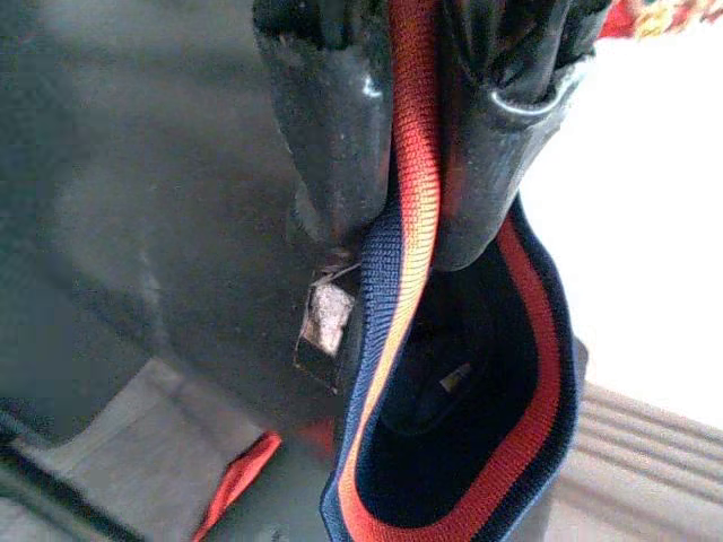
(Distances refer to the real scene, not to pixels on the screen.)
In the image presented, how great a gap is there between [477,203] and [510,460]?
0.07 metres

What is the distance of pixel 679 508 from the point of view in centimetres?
98.4

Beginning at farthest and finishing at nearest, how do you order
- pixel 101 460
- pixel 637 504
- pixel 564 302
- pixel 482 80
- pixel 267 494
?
pixel 637 504 > pixel 101 460 > pixel 267 494 > pixel 564 302 > pixel 482 80

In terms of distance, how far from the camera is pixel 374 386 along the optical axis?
0.281 ft

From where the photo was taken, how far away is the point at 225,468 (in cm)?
58.2

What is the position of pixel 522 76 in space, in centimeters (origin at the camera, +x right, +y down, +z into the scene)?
(1.9, -2.4, 5.4)

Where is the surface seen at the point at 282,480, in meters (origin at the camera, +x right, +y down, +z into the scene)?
(-0.051, 0.132, 0.288)

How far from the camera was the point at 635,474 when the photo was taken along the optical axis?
102.9 centimetres

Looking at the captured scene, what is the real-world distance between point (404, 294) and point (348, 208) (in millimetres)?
17

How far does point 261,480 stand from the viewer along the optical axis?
0.29 meters

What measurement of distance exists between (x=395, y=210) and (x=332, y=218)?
0.033ft

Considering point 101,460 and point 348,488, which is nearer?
point 348,488

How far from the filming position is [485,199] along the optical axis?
0.06 m

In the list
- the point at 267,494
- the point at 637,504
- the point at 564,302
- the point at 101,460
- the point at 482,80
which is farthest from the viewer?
the point at 637,504

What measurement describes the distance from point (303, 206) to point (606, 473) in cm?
121.4

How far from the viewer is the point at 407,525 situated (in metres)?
0.10

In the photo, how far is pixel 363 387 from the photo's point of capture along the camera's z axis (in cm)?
8.2

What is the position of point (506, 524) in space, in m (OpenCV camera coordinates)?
(0.033, 0.056, 0.101)

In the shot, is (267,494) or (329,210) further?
(267,494)

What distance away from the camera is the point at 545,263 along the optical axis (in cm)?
9.9

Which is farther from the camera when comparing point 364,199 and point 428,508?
point 428,508

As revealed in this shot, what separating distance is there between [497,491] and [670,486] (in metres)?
1.22
